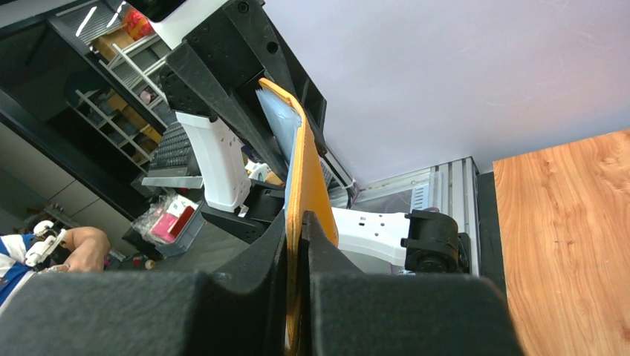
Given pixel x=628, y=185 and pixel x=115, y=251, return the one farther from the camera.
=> pixel x=115, y=251
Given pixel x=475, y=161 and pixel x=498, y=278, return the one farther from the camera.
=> pixel x=475, y=161
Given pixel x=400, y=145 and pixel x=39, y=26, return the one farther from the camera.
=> pixel x=39, y=26
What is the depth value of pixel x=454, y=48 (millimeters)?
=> 557
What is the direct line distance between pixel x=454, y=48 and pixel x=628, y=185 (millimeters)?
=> 333
